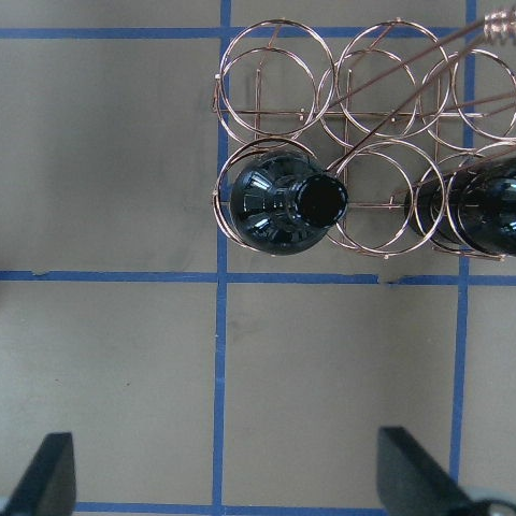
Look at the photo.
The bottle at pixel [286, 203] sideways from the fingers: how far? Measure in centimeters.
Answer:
For the bottle at pixel [286, 203]: 3.9 cm to the right.
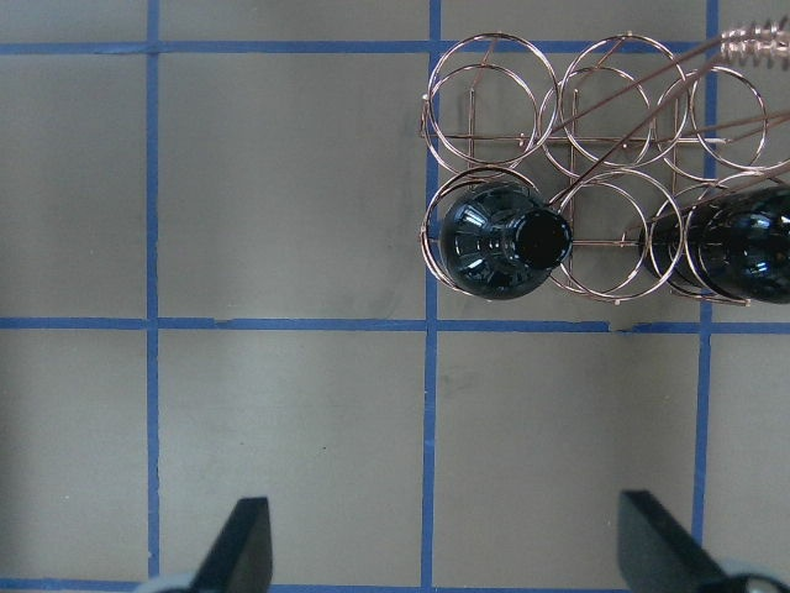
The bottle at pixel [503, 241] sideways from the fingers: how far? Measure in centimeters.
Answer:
For the bottle at pixel [503, 241]: 3.5 cm to the right.
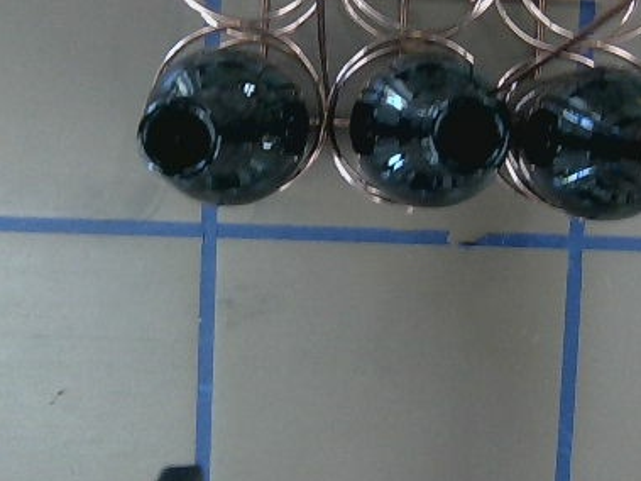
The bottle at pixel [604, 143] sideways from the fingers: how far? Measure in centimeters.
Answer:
For the bottle at pixel [604, 143]: 8.0 cm to the right.
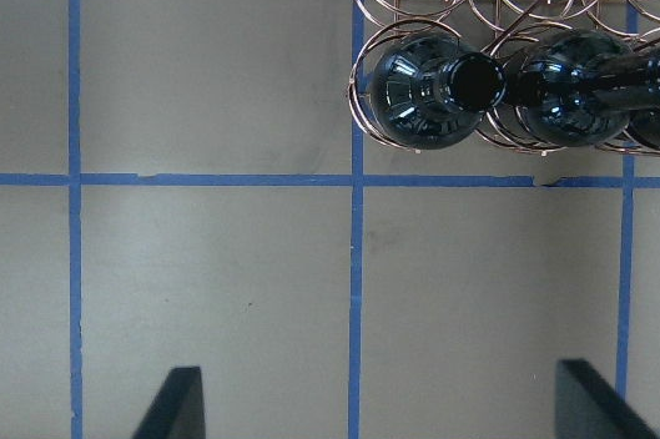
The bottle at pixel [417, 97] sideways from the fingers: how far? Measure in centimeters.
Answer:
For the bottle at pixel [417, 97]: 3.3 cm to the right.
